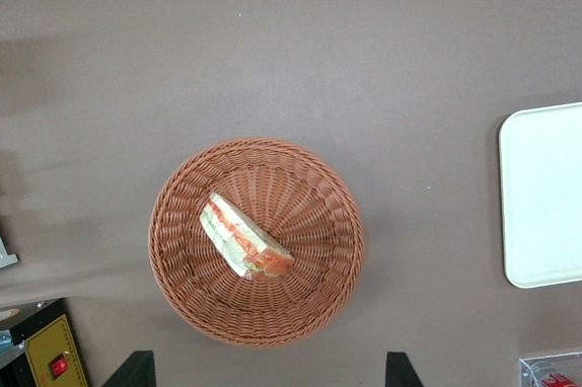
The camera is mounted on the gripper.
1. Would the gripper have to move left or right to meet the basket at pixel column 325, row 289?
Right
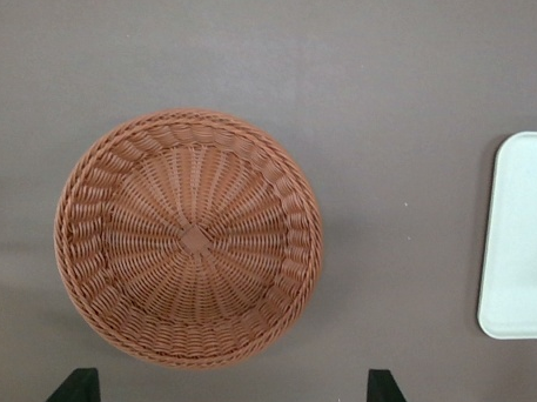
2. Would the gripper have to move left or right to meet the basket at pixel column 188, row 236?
Left
